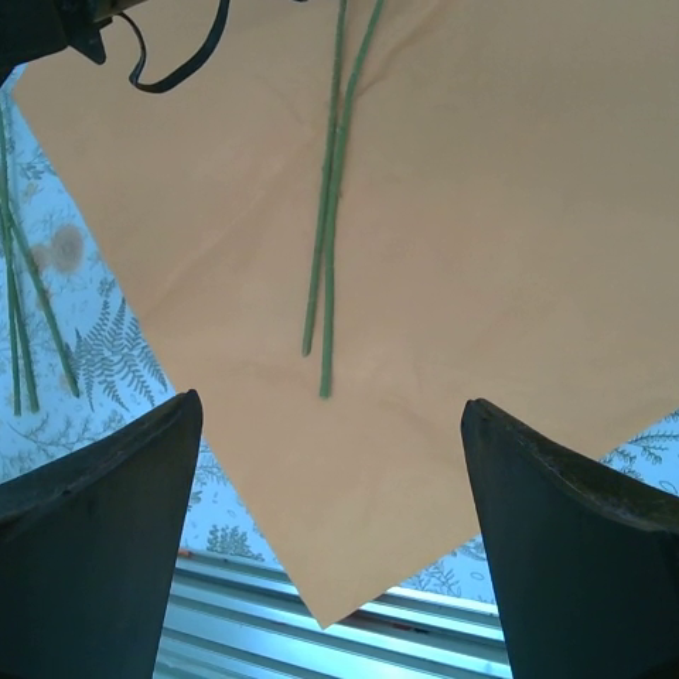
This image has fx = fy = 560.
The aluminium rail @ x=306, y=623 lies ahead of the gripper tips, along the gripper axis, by 0.020 metres.
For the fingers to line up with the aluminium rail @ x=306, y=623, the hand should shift 0.021 metres left.
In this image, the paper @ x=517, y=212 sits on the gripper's right.
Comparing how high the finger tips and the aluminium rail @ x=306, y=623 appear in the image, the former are higher.
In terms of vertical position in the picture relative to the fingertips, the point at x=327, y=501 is further down.
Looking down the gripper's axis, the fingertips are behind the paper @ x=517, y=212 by 0.191 metres.
